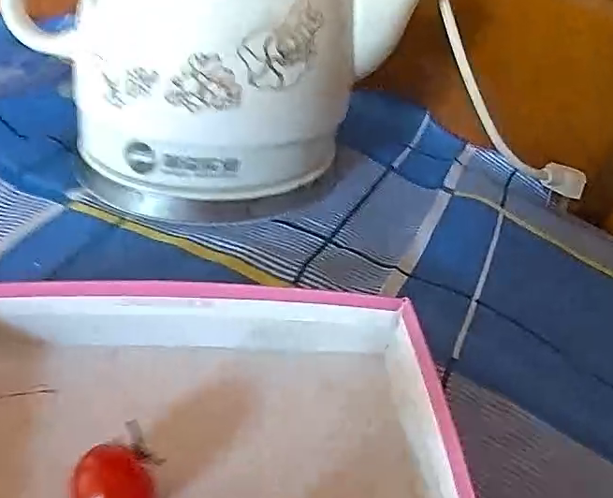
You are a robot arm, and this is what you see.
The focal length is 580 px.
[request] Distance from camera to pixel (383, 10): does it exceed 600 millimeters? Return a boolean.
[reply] False
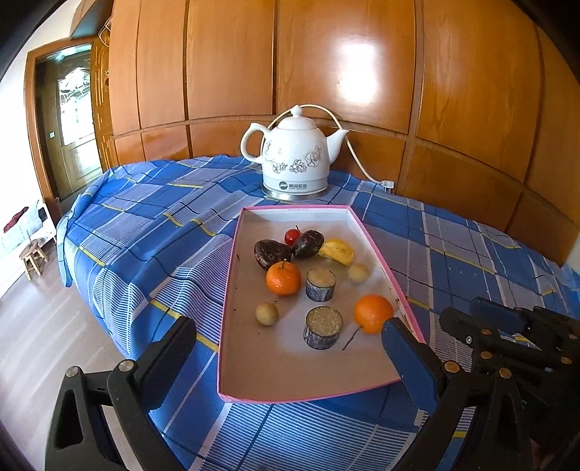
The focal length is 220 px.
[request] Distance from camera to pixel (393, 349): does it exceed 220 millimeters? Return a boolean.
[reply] False
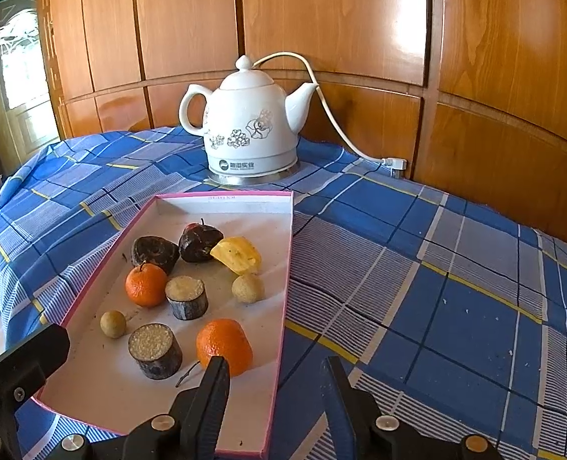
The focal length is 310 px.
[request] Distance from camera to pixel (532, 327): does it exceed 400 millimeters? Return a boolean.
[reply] False
